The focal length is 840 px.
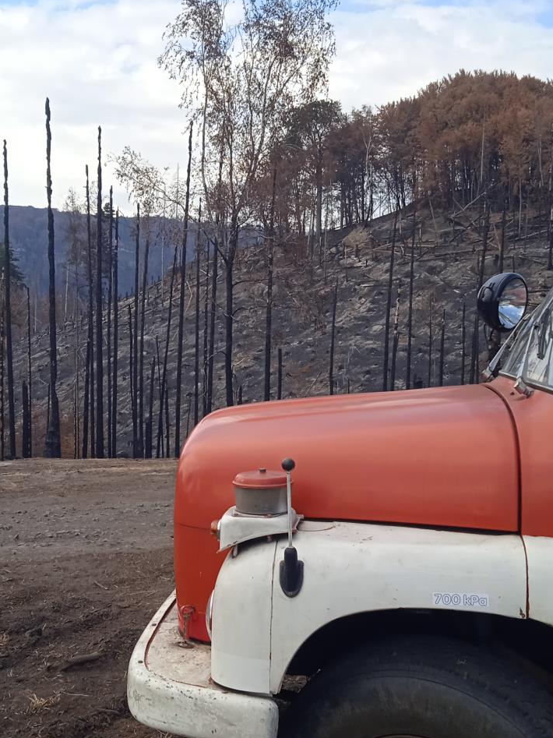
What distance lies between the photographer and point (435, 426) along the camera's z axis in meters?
2.90

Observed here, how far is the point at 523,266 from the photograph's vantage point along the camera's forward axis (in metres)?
49.4

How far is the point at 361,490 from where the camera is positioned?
2.88 m

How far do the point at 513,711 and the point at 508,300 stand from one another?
7.56 feet

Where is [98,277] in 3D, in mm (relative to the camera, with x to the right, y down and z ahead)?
(-6883, -3541, 32407)

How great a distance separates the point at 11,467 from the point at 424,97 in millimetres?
60394

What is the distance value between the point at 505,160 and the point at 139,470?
159 feet

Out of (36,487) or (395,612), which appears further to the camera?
(36,487)

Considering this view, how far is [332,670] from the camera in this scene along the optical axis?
9.18 feet

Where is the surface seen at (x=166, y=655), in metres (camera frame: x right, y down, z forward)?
(-0.42, 1.10, 3.18)

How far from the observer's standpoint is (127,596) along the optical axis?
6.80 meters

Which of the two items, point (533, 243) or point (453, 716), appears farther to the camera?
point (533, 243)

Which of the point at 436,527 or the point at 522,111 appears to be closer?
the point at 436,527

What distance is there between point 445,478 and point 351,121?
69.7m

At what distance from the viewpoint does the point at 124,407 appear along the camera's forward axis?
46373 millimetres

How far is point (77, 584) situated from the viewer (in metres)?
7.16

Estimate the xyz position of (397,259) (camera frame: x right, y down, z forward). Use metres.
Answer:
(7.78, -7.00, 54.62)

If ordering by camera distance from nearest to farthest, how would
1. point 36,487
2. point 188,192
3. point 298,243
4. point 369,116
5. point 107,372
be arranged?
point 36,487 → point 188,192 → point 298,243 → point 107,372 → point 369,116

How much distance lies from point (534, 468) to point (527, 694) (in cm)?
69

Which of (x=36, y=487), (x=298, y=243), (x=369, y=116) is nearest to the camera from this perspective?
(x=36, y=487)

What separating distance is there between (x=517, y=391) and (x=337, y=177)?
223 ft

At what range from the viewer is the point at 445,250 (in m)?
55.4

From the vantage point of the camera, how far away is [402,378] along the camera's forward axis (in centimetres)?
4429
